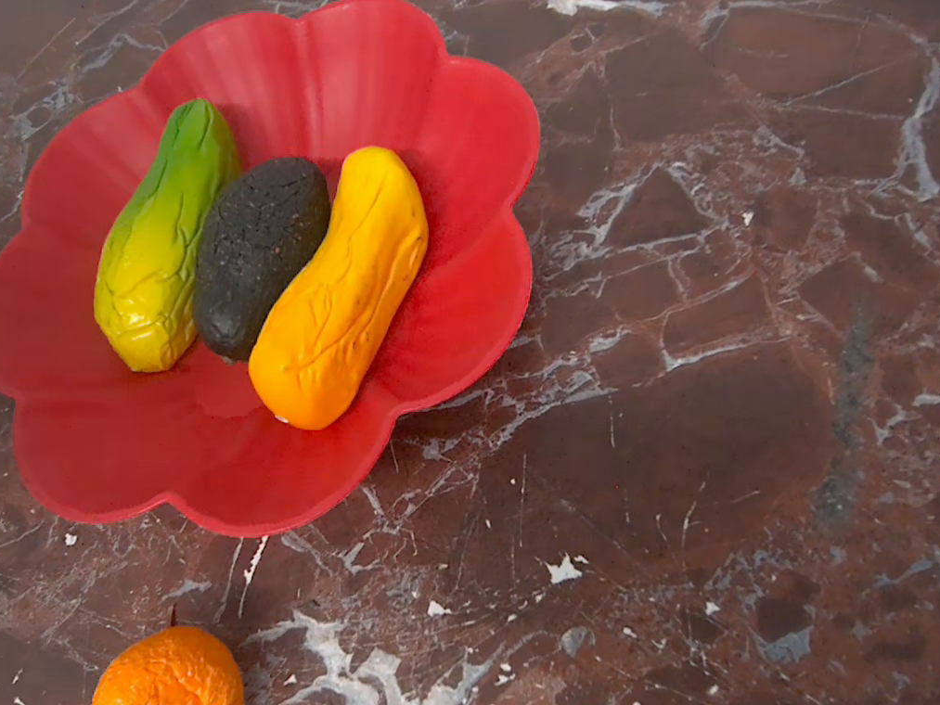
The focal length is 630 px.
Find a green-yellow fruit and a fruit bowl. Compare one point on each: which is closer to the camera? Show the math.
Green-yellow fruit: pixel (144, 290), depth ≈ 27.5 cm
Fruit bowl: pixel (329, 82), depth ≈ 32.1 cm
Depths: 27.5 < 32.1
Closer to the camera: green-yellow fruit
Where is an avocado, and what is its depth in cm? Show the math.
Position in the image: (274, 210)
Edges: (198, 331), (308, 160)
Span in the image = √((308 - 198)² + (331 - 160)²) = 203 px
Actual span ≈ 8.7 cm
Distance from the camera = focal length × actual span / span in the image = 630 × 8.7 / 203 = 27.0 cm
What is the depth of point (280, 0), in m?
0.40
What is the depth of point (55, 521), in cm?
29.1
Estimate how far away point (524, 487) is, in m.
0.25
